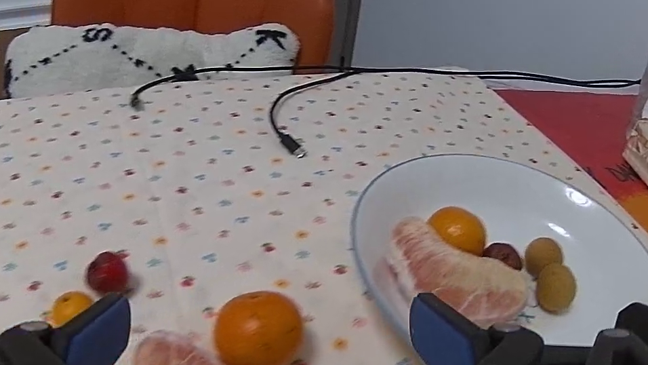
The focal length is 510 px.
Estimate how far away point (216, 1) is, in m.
0.826
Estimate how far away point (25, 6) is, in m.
1.434
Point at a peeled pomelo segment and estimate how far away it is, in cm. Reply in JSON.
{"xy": [454, 276], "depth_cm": 24.6}
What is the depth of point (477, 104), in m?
0.517
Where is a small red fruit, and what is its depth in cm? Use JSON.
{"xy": [106, 269], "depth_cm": 25.0}
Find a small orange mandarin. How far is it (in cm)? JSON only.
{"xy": [457, 228], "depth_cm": 27.2}
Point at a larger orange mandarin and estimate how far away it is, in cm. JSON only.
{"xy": [257, 331], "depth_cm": 21.1}
